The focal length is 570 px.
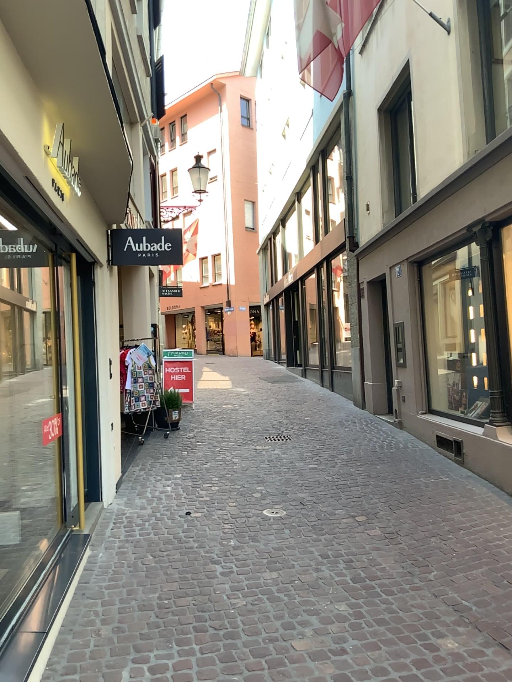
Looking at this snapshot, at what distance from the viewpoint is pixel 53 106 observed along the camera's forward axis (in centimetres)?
306

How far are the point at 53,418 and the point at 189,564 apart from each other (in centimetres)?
144

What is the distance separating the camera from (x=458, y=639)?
3.06 metres

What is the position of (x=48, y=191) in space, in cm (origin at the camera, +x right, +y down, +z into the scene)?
(-117, -82, 317)

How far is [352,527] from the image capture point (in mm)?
4625

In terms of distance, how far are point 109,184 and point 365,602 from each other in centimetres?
348

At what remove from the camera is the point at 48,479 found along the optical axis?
14.2 feet

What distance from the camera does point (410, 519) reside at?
4781mm

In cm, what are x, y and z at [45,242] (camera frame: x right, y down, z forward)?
(-151, -69, 405)

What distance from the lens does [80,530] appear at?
4379 mm

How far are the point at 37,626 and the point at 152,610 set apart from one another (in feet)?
2.41

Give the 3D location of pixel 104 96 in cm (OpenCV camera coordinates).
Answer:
(-82, -130, 305)

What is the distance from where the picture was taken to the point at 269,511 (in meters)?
5.00

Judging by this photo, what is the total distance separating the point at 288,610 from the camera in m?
3.33

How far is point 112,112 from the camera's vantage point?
3.30 metres

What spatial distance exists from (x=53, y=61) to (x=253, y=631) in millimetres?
3066
